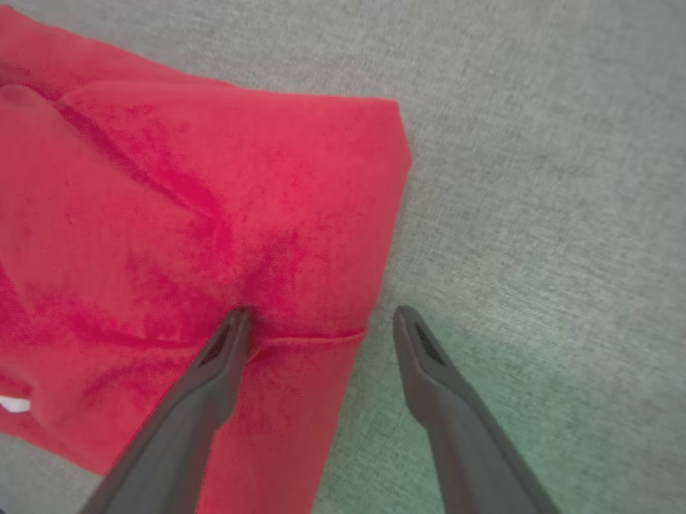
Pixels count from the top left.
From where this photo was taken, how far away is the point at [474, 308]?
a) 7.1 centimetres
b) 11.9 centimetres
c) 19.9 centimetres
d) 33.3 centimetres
b)
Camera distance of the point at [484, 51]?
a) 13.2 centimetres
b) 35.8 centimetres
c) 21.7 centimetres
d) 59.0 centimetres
a)
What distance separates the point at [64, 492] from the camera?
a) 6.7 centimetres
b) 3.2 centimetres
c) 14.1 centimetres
c)
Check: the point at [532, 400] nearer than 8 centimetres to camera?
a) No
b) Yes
a)
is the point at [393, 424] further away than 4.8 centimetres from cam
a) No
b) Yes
b)
